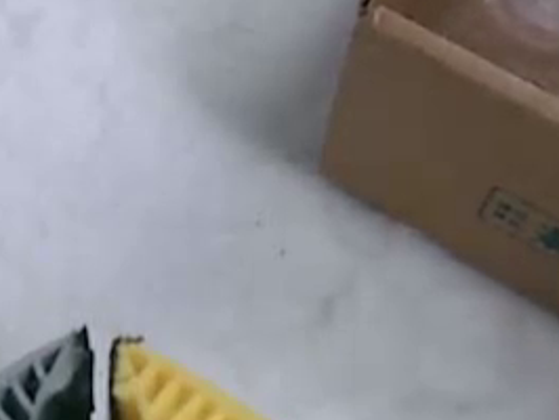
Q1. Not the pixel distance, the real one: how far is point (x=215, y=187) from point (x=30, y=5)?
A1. Around 6.5 cm.

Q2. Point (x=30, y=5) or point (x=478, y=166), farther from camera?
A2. The more distant is point (x=30, y=5).

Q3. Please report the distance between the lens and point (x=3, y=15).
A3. Close to 21.5 cm.

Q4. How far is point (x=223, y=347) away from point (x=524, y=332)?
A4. About 5.7 cm.

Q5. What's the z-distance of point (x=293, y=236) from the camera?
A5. I'd say 19.3 cm.

